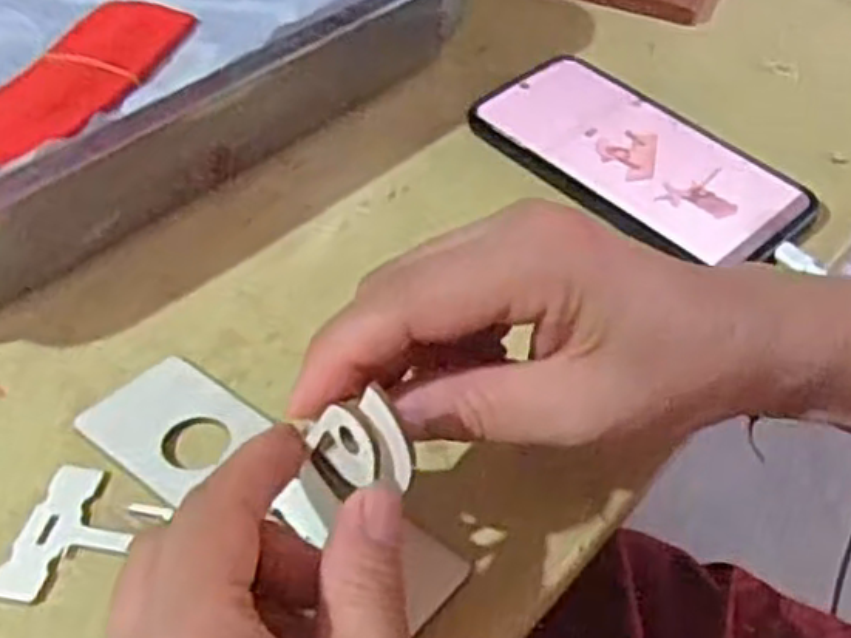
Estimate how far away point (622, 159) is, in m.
0.476
